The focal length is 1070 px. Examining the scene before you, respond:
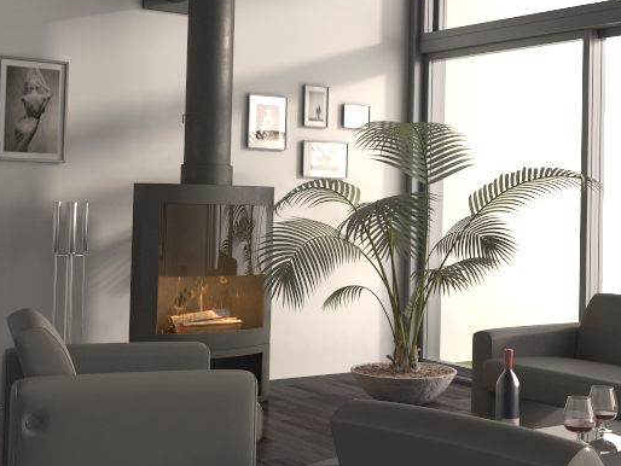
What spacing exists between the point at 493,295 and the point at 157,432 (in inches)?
184

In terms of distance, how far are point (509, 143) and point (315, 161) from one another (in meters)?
1.78

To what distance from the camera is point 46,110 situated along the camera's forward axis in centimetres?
614

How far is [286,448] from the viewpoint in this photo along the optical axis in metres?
5.12

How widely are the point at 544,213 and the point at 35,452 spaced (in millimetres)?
5458

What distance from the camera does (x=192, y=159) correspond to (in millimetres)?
6021

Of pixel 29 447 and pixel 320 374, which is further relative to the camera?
pixel 320 374

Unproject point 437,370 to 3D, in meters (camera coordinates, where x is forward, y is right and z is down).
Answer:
(6.30, 0.75, 0.80)

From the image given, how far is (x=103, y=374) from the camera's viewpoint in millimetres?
3810

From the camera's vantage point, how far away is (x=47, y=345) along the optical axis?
12.6 ft

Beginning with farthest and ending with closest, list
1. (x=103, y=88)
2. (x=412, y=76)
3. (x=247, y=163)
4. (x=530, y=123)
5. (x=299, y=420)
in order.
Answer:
1. (x=530, y=123)
2. (x=412, y=76)
3. (x=247, y=163)
4. (x=103, y=88)
5. (x=299, y=420)

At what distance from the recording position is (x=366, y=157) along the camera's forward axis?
24.2ft

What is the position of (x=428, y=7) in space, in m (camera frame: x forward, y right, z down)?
(7.43, 0.83, -1.59)

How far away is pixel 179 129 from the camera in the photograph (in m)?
6.61

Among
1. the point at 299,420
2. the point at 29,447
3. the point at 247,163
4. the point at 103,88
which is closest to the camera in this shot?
the point at 29,447

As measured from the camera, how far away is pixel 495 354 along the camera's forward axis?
5.25 m

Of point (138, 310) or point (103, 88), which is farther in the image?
point (103, 88)

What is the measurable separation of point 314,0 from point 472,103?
5.05ft

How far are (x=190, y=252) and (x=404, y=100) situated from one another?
2.34 metres

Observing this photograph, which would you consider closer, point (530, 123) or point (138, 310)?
point (138, 310)

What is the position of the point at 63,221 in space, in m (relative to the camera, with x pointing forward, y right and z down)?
(6.25, -1.40, -0.07)

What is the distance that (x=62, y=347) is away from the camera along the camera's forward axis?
3852 millimetres

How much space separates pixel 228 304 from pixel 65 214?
1.07 m
